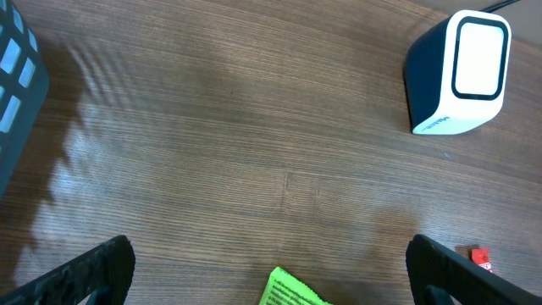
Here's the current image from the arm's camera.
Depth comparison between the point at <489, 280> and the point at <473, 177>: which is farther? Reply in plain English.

Farther: the point at <473, 177>

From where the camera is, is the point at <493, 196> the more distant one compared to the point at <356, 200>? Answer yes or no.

yes

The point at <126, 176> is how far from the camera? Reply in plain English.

The depth is 25.5cm.

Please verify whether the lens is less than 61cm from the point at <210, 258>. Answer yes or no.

yes

